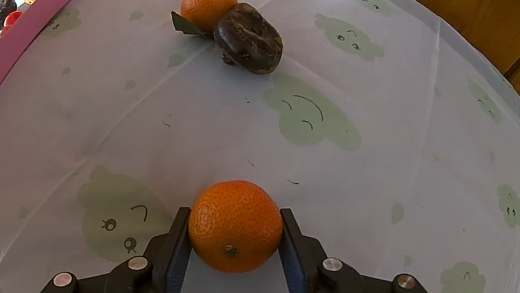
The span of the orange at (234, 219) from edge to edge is 3.7 cm.
